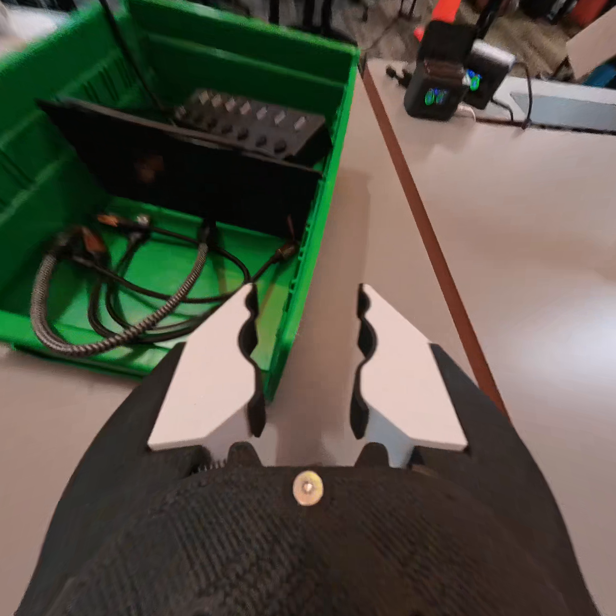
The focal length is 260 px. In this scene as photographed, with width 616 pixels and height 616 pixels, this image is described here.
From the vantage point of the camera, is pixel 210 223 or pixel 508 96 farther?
pixel 508 96

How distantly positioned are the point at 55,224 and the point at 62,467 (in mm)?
172

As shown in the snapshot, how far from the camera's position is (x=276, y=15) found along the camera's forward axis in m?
1.375

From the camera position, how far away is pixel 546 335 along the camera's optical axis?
247 mm

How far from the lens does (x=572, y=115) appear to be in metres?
0.476

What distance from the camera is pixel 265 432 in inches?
6.98

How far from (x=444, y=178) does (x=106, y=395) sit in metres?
0.425

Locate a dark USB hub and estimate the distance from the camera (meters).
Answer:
(253, 125), 0.239 meters

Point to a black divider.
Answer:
(186, 176)

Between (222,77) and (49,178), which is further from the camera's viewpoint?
(222,77)

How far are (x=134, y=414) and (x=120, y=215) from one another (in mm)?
245

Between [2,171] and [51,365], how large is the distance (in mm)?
128

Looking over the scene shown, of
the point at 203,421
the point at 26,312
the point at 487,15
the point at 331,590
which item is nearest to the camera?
the point at 331,590

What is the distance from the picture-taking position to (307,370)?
0.200 metres

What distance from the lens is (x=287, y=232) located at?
239 mm

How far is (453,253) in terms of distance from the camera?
282 mm

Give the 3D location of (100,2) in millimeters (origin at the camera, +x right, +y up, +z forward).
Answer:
(-163, 240, 203)

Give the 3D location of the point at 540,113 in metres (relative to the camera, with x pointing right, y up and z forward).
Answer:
(0.415, 0.347, 0.461)

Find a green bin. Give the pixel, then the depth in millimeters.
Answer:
(311,247), 124 millimeters

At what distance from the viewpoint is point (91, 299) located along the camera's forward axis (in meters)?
0.192
